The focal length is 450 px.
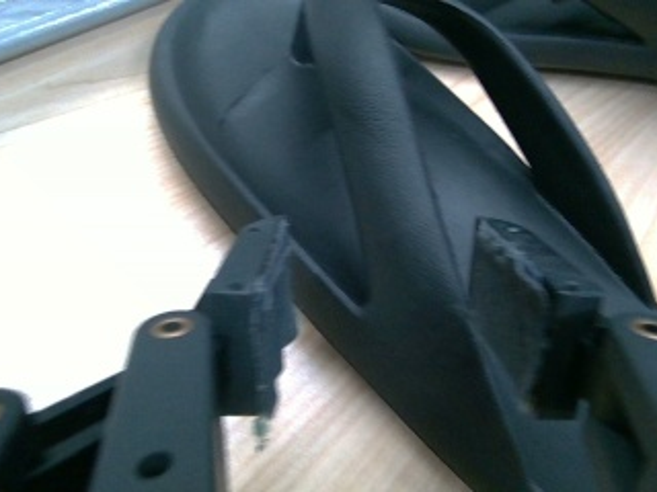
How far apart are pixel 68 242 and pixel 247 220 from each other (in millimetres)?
61

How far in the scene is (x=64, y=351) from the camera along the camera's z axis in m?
0.135

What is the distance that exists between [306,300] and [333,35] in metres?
0.082

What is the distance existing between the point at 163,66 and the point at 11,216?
80mm

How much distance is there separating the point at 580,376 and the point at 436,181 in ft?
0.359

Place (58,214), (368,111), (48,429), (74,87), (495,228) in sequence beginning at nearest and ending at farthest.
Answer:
(48,429) < (495,228) < (368,111) < (58,214) < (74,87)

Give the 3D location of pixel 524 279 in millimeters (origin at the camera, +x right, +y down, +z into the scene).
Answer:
(35, 6, 78)

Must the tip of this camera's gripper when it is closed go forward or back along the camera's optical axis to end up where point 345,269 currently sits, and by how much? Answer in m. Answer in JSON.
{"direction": "forward", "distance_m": 0.026}

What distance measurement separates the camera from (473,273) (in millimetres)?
103

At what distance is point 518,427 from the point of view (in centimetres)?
10.1

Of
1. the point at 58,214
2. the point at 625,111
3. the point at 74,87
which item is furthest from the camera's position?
the point at 625,111

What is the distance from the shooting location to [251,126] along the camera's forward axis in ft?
0.568

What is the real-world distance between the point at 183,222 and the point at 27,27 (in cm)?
11.3

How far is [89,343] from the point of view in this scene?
13.8 cm

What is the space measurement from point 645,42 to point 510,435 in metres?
0.256

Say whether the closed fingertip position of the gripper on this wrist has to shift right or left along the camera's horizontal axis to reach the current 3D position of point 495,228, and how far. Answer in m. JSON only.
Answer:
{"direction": "right", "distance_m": 0.024}

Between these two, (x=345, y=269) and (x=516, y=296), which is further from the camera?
(x=345, y=269)

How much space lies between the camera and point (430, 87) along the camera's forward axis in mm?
191

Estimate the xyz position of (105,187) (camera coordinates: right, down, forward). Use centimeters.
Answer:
(-8.2, -2.2, 16.5)

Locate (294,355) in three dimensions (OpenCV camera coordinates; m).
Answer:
(-0.011, 0.036, 0.147)

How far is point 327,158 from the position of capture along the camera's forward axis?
16.6 cm

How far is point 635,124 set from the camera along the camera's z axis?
0.241 m

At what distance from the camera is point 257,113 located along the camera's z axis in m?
0.176

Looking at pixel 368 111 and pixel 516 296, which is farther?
pixel 368 111

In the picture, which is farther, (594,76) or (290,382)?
(594,76)

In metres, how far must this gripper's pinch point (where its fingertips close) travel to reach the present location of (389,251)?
0.011

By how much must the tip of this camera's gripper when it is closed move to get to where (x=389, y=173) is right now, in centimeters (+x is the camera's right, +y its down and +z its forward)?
(0.5, -2.2, 1.2)
